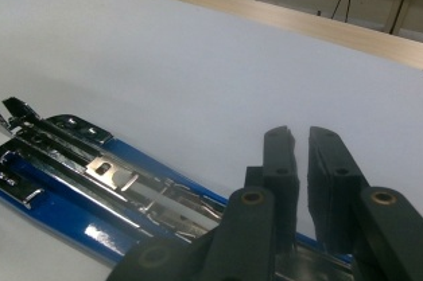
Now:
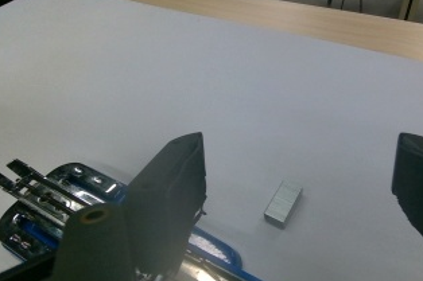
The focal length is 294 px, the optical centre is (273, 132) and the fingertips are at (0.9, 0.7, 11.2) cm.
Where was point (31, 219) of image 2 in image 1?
[22, 157]
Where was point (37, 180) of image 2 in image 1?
[30, 123]
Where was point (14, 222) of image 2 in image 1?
[0, 161]
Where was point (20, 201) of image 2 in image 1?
[13, 137]
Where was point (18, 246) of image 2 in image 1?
[4, 183]
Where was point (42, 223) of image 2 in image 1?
[34, 160]
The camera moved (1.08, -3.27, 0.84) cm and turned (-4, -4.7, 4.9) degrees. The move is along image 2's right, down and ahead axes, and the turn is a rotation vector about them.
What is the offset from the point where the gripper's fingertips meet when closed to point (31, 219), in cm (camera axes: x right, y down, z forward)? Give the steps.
In image 1: (22, 157)
Lens distortion: small
Corrected for the turn = (22, 157) rotated by (4, 4.7, -4.9) degrees = (64, 154)
Disparity in y = 154 - 219 = -65 px
Pixels from centre = 154 - 132 = 22 px
Depth = (focal length * move down - pixels from centre * move ahead) / disparity = (294 * (-3.27) - 22 * 0.84) / (-65) = (-961.38 - 18.48) / (-65) = -979.86 / (-65) = 15.1 cm
Right of the camera = (x - centre x) * depth / focal length = (31 - 273) * 15.1 / 294 = -12.4 cm
Down from the camera = (y - centre y) * depth / focal length = (219 - 132) * 15.1 / 294 = 4.5 cm
Offset = (right, down, depth) - fingertips = (-12.4, 4.5, 15.1) - (0.9, 0.7, 11.2) = (-13.3, 3.8, 3.9) cm
Between the fingers? no
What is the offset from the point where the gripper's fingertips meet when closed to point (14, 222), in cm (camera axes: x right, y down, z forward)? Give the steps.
In image 1: (0, 161)
Lens distortion: small
Corrected for the turn = (0, 161) rotated by (4, 4.7, -4.9) degrees = (46, 160)
Disparity in y = 160 - 222 = -62 px
Pixels from centre = 160 - 132 = 28 px
Depth = (focal length * move down - pixels from centre * move ahead) / disparity = (294 * (-3.27) - 28 * 0.84) / (-62) = (-961.38 - 23.52) / (-62) = -984.9 / (-62) = 15.9 cm
Right of the camera = (x - centre x) * depth / focal length = (14 - 273) * 15.9 / 294 = -14.0 cm
Down from the camera = (y - centre y) * depth / focal length = (222 - 132) * 15.9 / 294 = 4.9 cm
Offset = (right, down, depth) - fingertips = (-14.0, 4.9, 15.9) - (0.9, 0.7, 11.2) = (-14.9, 4.2, 4.7) cm
Between the fingers? no
